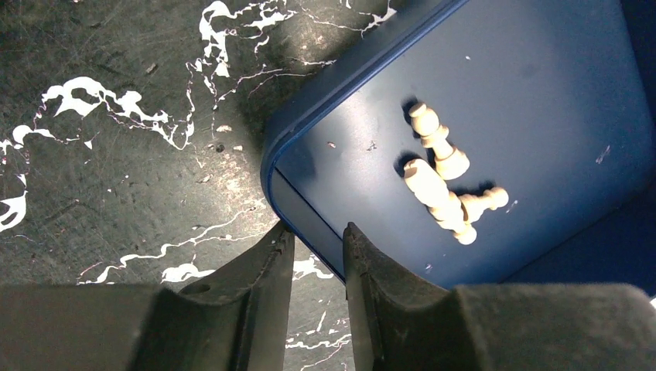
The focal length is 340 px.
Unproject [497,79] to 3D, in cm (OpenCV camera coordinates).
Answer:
(8.9, -5.6, 16.8)

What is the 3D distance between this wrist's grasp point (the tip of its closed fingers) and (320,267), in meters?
0.07

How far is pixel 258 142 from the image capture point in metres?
0.17

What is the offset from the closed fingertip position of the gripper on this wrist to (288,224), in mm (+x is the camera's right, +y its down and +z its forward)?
(-11, -4, -17)

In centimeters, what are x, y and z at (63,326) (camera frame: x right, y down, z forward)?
(-2.4, 1.3, 3.1)

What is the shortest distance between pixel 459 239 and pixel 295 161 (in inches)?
4.42

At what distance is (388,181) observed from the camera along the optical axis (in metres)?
0.18

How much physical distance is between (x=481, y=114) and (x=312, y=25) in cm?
9.8

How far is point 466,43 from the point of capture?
0.16m

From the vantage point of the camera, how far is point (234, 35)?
149 millimetres

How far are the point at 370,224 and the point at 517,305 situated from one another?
6.37 inches

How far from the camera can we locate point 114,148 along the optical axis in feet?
0.54

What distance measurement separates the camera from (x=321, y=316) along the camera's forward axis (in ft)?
0.73

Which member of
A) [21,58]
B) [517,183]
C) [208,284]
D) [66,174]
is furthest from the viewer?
[517,183]

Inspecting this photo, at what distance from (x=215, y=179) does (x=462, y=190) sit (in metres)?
0.14

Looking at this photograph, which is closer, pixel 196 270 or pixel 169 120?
pixel 169 120

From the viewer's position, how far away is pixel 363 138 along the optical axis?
172 millimetres

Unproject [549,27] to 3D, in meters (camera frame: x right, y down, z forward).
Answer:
(0.111, -0.079, 0.161)

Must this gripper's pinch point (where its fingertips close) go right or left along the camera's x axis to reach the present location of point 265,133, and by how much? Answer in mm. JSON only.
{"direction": "left", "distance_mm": 24}

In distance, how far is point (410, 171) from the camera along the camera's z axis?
0.18 m

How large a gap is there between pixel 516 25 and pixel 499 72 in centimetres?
2.2

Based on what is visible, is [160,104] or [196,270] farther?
[196,270]

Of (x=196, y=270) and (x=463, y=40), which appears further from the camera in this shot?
(x=196, y=270)

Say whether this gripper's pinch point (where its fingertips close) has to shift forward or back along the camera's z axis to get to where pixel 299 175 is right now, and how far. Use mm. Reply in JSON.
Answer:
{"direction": "forward", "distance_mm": 26}

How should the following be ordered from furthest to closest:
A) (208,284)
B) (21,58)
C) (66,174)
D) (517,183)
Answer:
(517,183)
(66,174)
(21,58)
(208,284)

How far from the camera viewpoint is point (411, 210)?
0.19 m

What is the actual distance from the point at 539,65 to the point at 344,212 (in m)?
0.13
